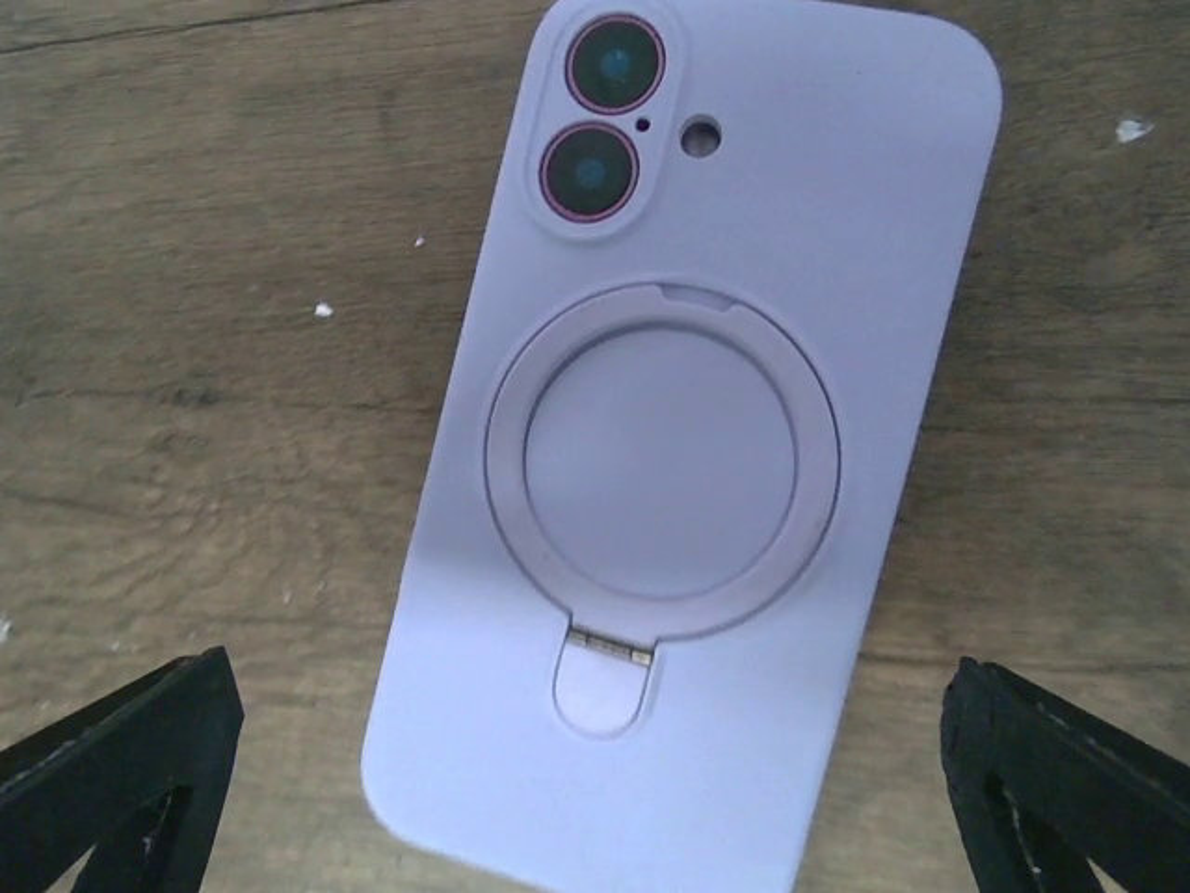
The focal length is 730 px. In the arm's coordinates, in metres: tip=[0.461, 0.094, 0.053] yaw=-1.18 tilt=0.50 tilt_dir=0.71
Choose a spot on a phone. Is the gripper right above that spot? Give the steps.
Phone: at (740, 181)
Where the gripper would land: (625, 664)
Gap right in the image ~ 0.018 m
Gap up in the image ~ 0.077 m
Image right, in the arm's axes = (cos(yaw), sin(yaw)) = (cos(-1.18), sin(-1.18)) = (0.381, -0.925)
Image up, in the arm's axes = (-sin(yaw), cos(yaw)) = (0.925, 0.381)
Move = gap right * image right + gap up * image up = 0.018 * (0.381, -0.925) + 0.077 * (0.925, 0.381) = (0.078, 0.013) m
Target = tip + move = (0.461, 0.094) + (0.078, 0.013) = (0.539, 0.107) m
Length of the move = sqrt(0.078**2 + 0.013**2) = 0.079 m
Lined up (within 0.02 m)? 0.079 >= 0.02, so no
